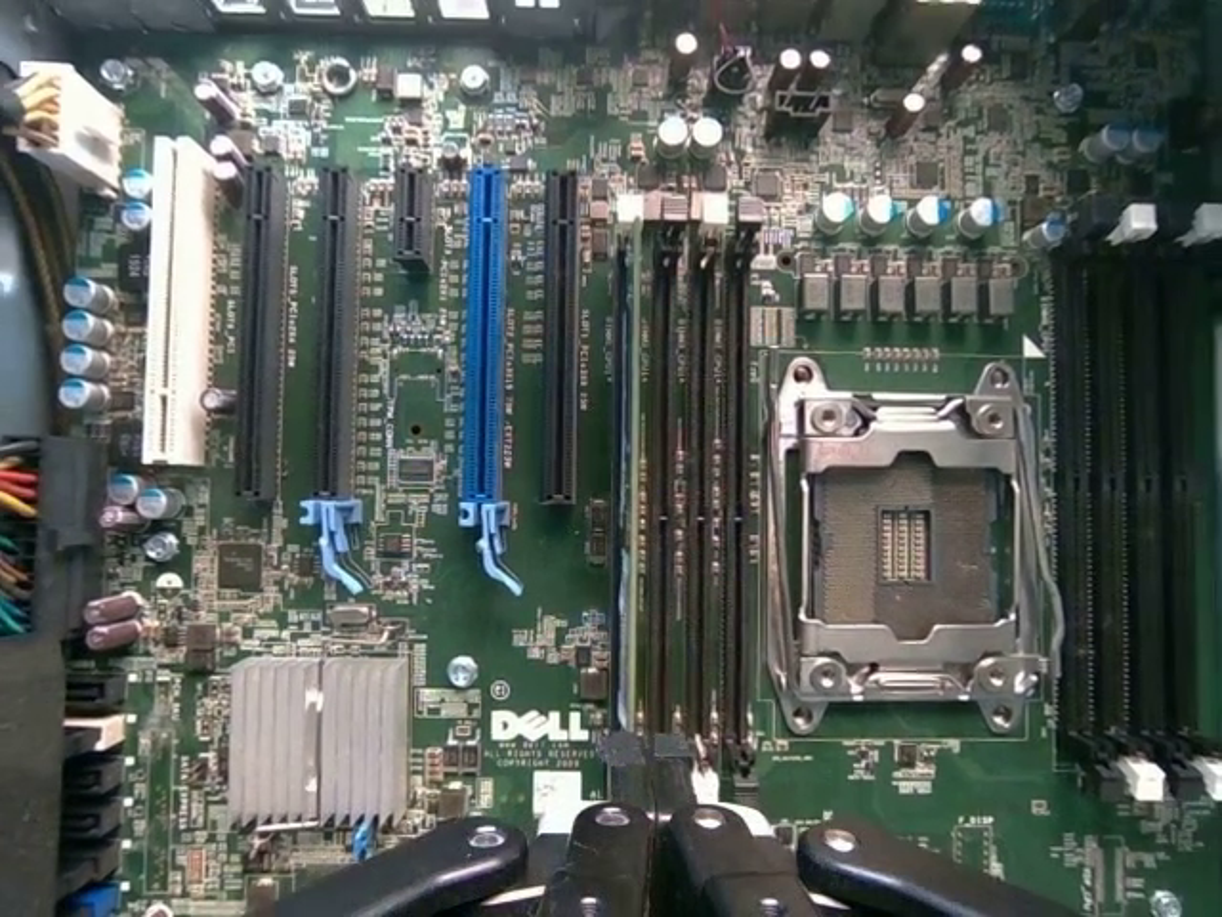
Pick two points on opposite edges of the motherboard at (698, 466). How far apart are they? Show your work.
True size ≈ 30.8 cm
Edge pixels: (109, 477), (1207, 457)
Apparent size = √((1207 - 109)² + (477 - 457)²) = 1098 px
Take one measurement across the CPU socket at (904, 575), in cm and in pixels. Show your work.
True size ≈ 8.4 cm
Edge pixels: (904, 394), (904, 700)
Apparent size = 700 - 394 = 306 px
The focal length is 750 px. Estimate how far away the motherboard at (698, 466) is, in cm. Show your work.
Depth = focal length × true size / apparent size = 750 × 30.8 / 1098 = 21.0 cm
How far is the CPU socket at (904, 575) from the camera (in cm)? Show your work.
Depth = focal length × true size / apparent size = 750 × 8.4 / 306 = 20.6 cm
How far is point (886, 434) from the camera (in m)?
0.20
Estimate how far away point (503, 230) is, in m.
0.21
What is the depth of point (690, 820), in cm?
9.9
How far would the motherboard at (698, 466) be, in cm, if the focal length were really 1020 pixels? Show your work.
Depth = focal length × true size / apparent size = 1020 × 30.8 / 1098 = 28.6 cm
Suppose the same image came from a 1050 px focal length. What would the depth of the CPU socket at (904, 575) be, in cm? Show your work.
Depth = focal length × true size / apparent size = 1050 × 8.4 / 306 = 28.8 cm
